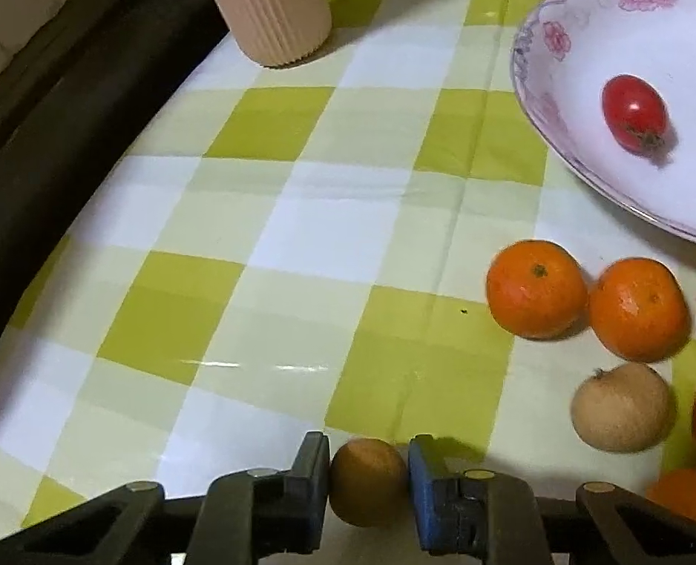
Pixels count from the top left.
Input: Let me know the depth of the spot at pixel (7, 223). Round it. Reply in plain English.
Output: The camera depth at the spot at pixel (7, 223) is 10 in.
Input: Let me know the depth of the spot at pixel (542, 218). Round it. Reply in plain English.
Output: The camera depth at the spot at pixel (542, 218) is 8 in.
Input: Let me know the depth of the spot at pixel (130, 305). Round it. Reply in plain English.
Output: The camera depth at the spot at pixel (130, 305) is 9 in.
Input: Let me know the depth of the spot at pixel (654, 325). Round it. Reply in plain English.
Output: The camera depth at the spot at pixel (654, 325) is 6 in.
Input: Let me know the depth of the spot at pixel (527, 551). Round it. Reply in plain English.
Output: The camera depth at the spot at pixel (527, 551) is 3 in.
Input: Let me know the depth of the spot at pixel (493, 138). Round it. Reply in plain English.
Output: The camera depth at the spot at pixel (493, 138) is 9 in.
